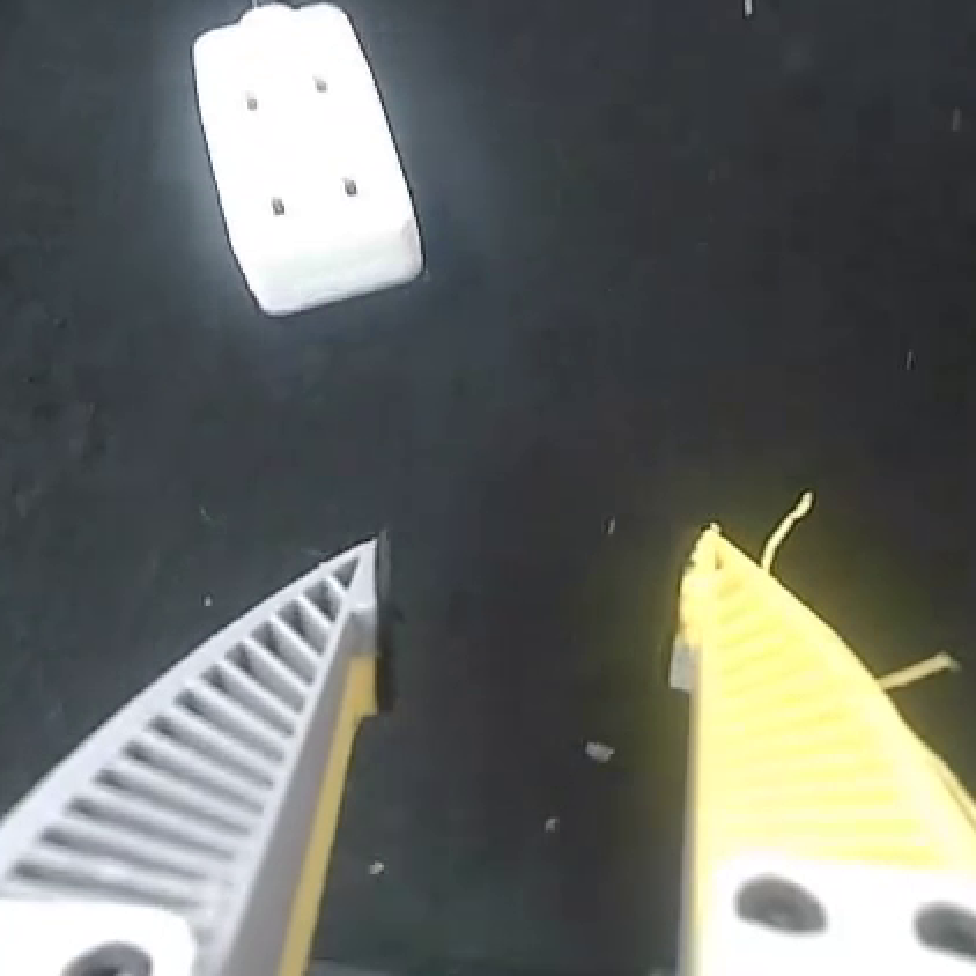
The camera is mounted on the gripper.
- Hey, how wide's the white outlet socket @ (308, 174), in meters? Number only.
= 0.029
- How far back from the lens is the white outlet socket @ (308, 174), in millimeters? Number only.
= 169
